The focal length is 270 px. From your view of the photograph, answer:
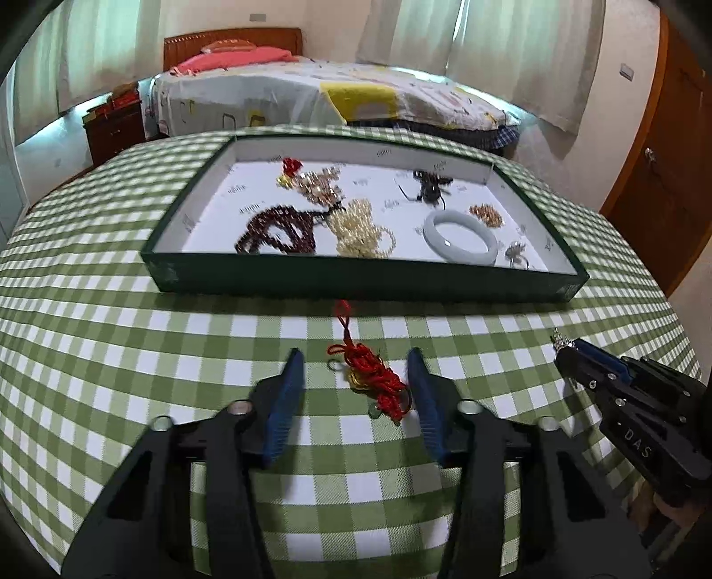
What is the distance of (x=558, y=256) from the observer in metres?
0.210

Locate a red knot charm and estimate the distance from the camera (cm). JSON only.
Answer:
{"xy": [373, 381], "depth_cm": 12.3}

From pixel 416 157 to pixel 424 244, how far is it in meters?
0.152

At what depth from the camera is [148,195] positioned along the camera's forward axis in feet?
0.739

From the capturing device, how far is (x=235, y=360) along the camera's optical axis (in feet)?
0.429

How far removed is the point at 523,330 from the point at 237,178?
0.296 meters

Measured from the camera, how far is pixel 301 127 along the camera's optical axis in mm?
416

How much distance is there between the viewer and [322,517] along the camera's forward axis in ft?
0.281

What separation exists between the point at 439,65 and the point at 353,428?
2.009 meters

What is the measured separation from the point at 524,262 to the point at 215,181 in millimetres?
306

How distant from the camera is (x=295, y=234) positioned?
197mm

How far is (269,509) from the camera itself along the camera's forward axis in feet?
0.276

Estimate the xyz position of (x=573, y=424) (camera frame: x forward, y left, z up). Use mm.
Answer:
(121, -143, -91)

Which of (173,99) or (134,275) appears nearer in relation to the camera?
(134,275)

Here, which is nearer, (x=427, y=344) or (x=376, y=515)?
(x=376, y=515)

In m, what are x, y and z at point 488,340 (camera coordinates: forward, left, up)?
(0.161, -0.086, -0.035)

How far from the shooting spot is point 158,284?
14.3 cm

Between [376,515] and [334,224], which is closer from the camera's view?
[376,515]
